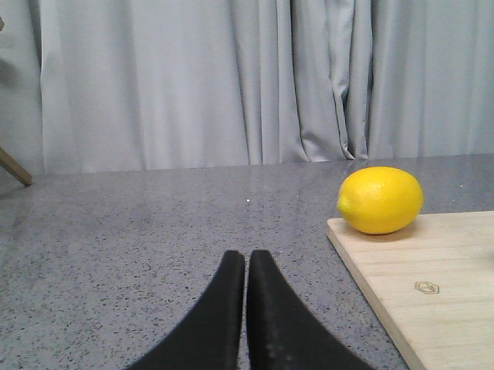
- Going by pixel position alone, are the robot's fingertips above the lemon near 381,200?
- no
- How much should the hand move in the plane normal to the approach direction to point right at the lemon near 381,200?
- 0.123 meters to the right and 0.073 meters down
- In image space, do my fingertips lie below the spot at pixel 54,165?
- yes
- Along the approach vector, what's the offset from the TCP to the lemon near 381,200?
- 0.211 meters
